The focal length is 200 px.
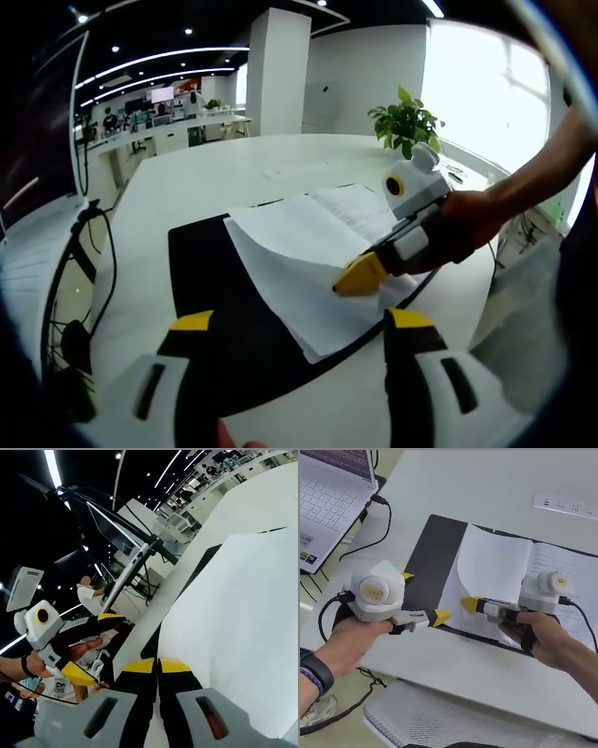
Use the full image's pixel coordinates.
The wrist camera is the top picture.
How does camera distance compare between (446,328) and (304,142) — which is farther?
(304,142)

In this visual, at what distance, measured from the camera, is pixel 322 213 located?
379 millimetres

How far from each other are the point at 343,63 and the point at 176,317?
361.4 centimetres

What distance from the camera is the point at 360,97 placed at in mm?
2433

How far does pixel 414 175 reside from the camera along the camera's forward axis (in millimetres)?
187

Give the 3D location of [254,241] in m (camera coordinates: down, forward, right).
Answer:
(0.028, 0.310, -0.074)

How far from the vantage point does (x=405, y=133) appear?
76.1 cm

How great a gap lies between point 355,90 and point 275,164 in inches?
108.59

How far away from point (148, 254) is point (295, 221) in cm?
27.3

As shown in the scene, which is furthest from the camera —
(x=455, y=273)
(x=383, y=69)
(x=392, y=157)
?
(x=383, y=69)

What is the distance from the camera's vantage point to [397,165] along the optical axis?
0.202 m

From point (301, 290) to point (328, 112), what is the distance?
3427 millimetres

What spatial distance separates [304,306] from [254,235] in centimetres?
15.1

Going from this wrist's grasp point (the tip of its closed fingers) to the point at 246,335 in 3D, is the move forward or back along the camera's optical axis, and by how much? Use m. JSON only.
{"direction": "forward", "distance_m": 0.067}

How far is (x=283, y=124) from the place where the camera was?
9.061ft

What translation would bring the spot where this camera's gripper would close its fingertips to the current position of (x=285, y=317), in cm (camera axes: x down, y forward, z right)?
(4.8, 8.9, -2.1)

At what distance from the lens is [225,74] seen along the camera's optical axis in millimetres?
5309

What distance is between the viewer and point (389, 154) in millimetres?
968

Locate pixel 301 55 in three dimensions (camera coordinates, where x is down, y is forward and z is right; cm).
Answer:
(-252.3, 214.0, 0.6)

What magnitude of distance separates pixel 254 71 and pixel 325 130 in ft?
5.298

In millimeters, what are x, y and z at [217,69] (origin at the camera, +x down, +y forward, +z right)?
(-5526, 4928, -2989)

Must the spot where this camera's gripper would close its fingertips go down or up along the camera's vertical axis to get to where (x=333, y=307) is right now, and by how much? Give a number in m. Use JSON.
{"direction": "down", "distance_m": 0.041}

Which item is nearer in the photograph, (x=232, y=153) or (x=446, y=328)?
(x=446, y=328)

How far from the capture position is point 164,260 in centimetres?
25.2

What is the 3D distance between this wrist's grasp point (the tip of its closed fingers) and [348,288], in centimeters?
7.4

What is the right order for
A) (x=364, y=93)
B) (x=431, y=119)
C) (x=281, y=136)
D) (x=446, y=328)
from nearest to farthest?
(x=446, y=328) < (x=431, y=119) < (x=281, y=136) < (x=364, y=93)

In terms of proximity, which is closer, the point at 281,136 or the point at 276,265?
the point at 276,265
